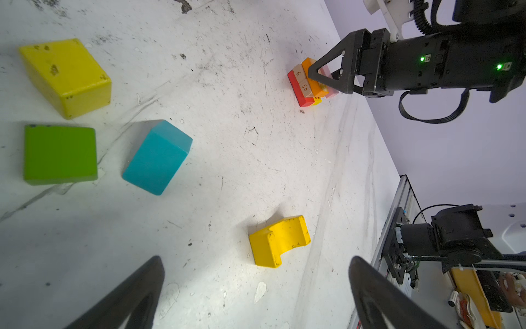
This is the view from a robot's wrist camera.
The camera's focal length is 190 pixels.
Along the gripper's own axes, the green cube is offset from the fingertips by 5 in to the left, 2 in up and 2 in forward.
